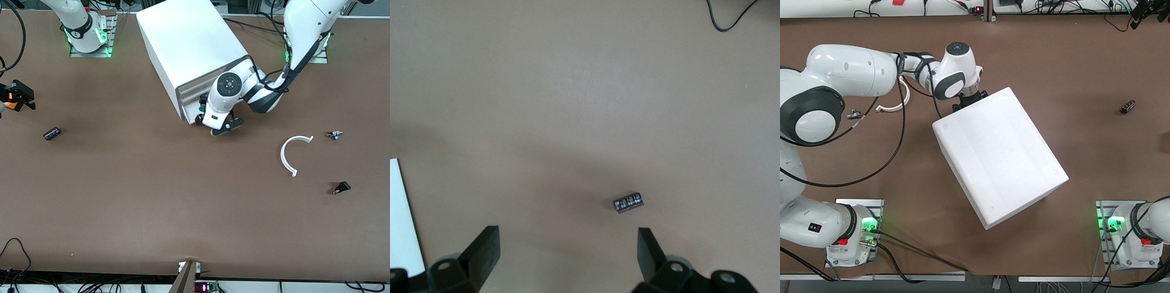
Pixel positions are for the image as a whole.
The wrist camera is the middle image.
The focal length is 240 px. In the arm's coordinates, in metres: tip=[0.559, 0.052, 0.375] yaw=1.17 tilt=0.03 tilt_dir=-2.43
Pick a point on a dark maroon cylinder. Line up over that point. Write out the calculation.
Dark maroon cylinder: pixel (629, 201)
Spot straight below the gripper: (585, 156)
Offset right in the picture ≈ 0.099 m
Offset up in the picture ≈ -0.099 m
Picture right, in the arm's axes = (cos(yaw), sin(yaw)) = (cos(1.17), sin(1.17)) = (0.390, 0.921)
Picture up, in the arm's axes = (-sin(yaw), cos(yaw)) = (-0.921, 0.390)
Move = offset right × picture right + offset up × picture up = 0.099 × (0.390, 0.921) + (-0.099) × (-0.921, 0.390) = (0.130, 0.053) m
New position = tip + move = (0.559, 0.052) + (0.130, 0.053) = (0.689, 0.105) m
Distance to move = √(0.130² + 0.053²) = 0.140 m
Lined up to begin with (within 0.02 m)? 0.140 ≥ 0.02, so no
